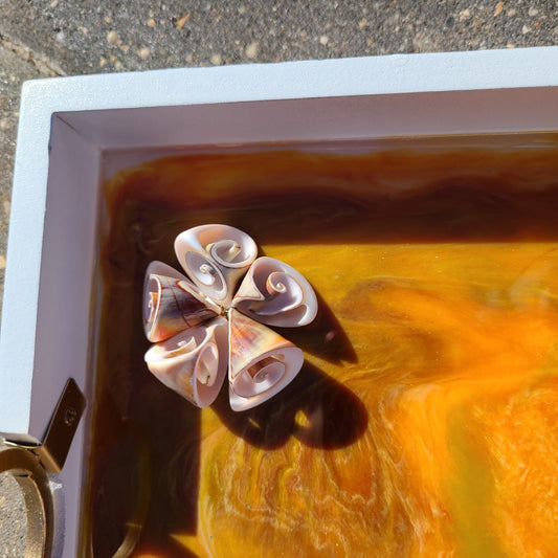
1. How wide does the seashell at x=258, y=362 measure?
2.4cm.
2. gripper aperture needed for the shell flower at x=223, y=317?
6.1cm.
